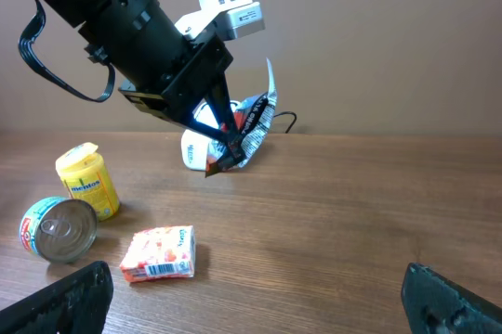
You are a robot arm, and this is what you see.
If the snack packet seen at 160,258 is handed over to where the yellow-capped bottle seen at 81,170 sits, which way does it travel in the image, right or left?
left
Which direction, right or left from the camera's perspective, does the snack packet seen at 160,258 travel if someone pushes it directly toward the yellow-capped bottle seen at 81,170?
left
